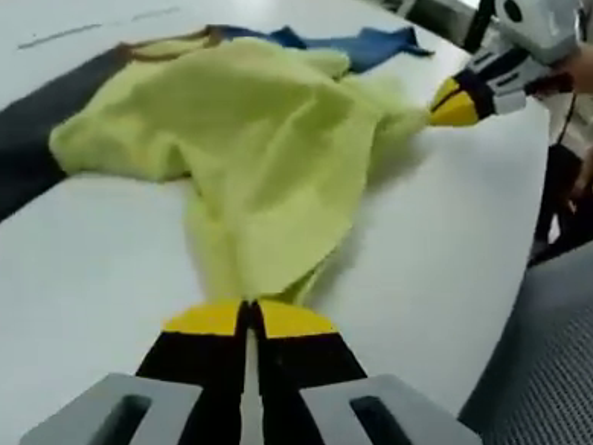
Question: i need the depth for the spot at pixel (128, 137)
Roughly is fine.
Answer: 0.19 m

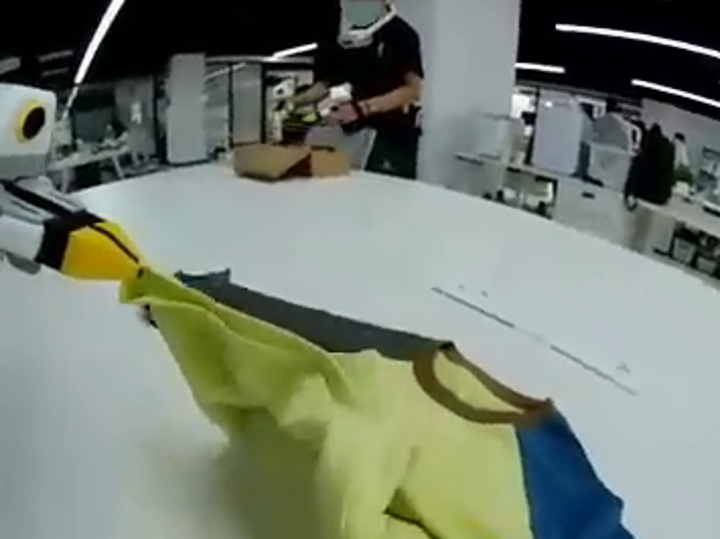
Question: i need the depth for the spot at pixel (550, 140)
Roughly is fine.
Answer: 2.23 m

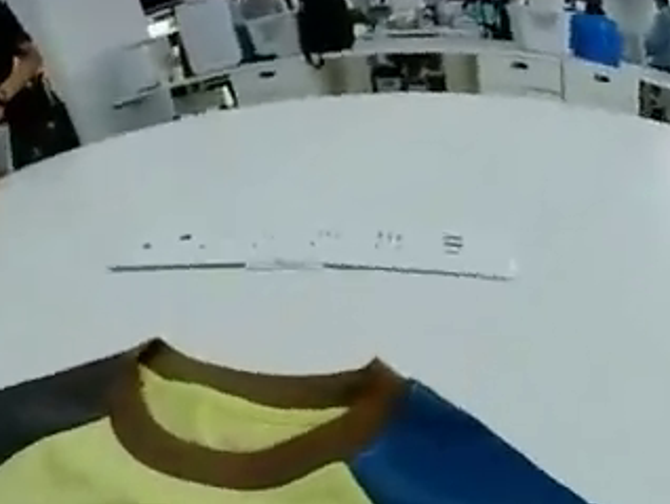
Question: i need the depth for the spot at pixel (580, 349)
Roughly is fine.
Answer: 0.20 m

